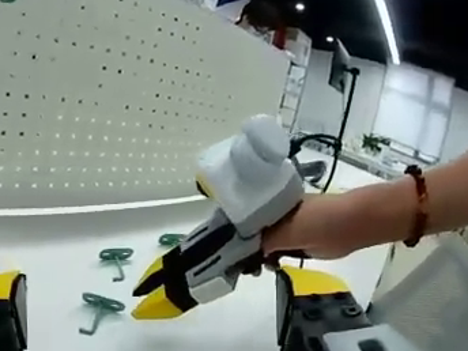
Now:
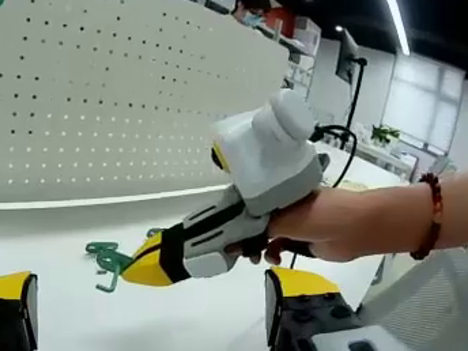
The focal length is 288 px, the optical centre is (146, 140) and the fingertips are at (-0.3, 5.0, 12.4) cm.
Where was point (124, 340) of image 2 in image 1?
[137, 349]
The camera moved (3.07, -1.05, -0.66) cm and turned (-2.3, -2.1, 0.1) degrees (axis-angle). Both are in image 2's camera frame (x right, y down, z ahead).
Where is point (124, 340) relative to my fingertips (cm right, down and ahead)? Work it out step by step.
In image 1: (137, 349)
Lens distortion: too large to triangulate
Depth ≈ 23.6 cm
Right of the camera ≈ -2.2 cm
Down from the camera ≈ 20.0 cm
From the fingertips = (right, down, depth) − fingertips = (-2.2, 20.0, 23.6) − (-0.3, 5.0, 12.4) = (-1.9, 15.0, 11.2) cm
Between the fingers? no
